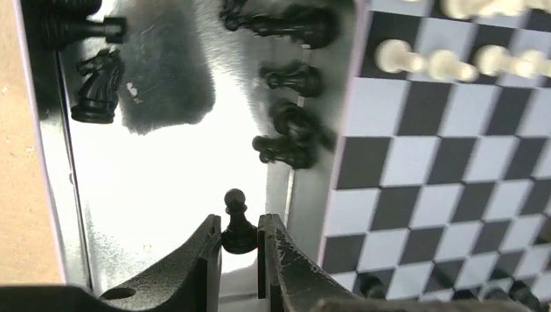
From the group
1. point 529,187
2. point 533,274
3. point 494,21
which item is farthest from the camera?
point 533,274

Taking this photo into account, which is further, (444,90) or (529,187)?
(529,187)

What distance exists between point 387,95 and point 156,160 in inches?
4.88

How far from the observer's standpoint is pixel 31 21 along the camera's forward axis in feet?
0.380

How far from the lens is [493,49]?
0.201m

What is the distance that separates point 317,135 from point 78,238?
0.433 ft

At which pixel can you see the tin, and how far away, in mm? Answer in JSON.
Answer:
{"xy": [153, 163], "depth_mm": 187}

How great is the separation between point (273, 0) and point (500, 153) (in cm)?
17.8

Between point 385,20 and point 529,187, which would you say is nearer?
point 385,20

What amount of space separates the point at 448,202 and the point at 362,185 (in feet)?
0.232

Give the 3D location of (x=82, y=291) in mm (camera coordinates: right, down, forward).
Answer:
(-18, 13, 34)

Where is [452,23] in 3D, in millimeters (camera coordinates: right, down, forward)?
(90, -67, 192)

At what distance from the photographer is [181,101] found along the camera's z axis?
17.9 cm

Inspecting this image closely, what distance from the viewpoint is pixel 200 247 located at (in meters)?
0.105

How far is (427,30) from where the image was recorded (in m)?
0.189

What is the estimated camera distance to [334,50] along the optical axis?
0.524 ft

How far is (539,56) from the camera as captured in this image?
21.3 cm

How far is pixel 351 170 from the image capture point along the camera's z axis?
211 mm
